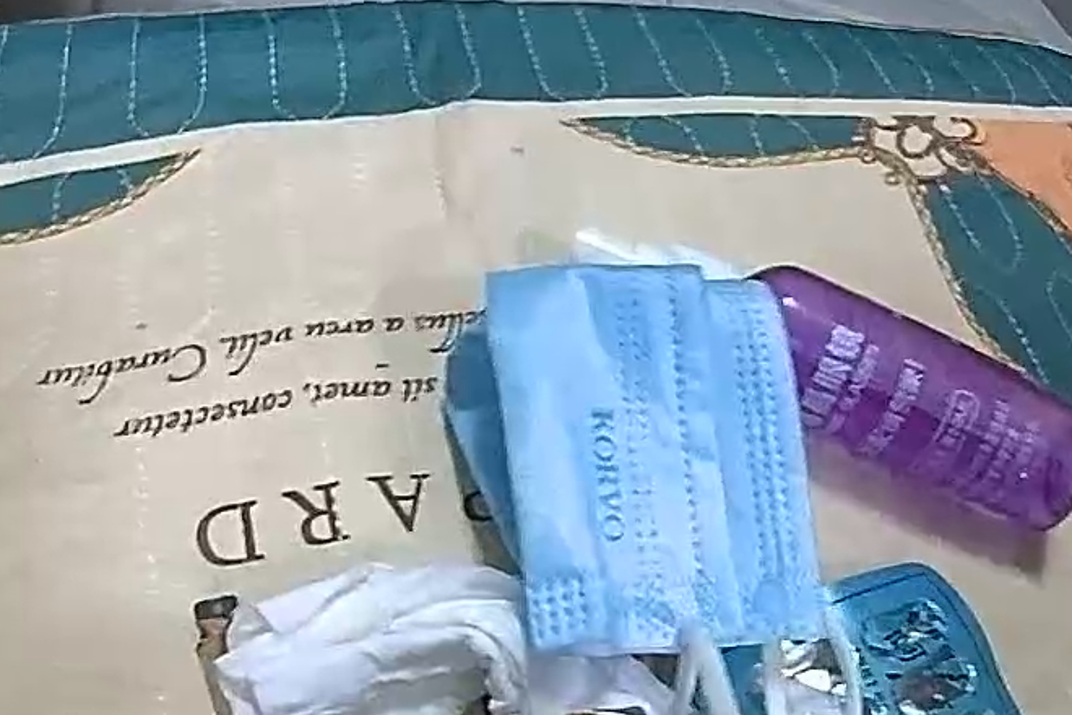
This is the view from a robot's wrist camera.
<question>If a robot told to pick up whichever of the blue face mask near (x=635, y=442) or the purple bottle near (x=897, y=390) is on the left grabbed the wrong one, which did it grab?</question>
<answer>The purple bottle</answer>
<question>A tight bounding box around the blue face mask must grow to also include the purple bottle near (x=897, y=390). Which side edge has to be pushed outward, the right or left one?</question>
<answer>Right</answer>
